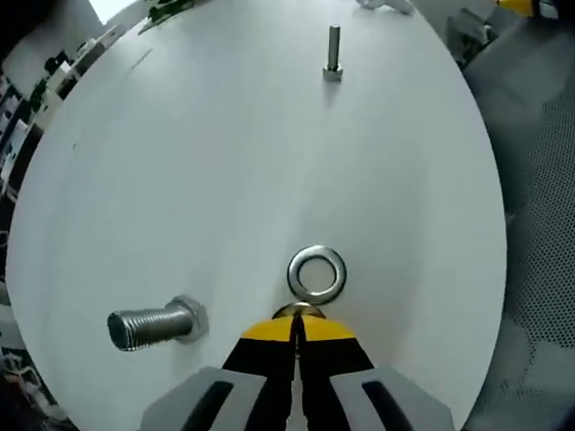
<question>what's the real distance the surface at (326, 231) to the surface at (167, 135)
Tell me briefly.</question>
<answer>It comes to 17.6 centimetres.</answer>
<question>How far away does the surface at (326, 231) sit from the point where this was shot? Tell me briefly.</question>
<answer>That's 13.6 centimetres.</answer>
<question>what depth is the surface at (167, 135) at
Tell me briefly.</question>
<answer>18.1 centimetres.</answer>
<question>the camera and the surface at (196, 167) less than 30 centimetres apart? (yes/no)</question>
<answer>Yes</answer>
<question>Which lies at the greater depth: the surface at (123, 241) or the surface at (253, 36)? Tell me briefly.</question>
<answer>The surface at (253, 36) is farther.</answer>
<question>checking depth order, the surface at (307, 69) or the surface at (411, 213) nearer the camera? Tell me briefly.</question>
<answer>The nearer one is the surface at (411, 213).</answer>
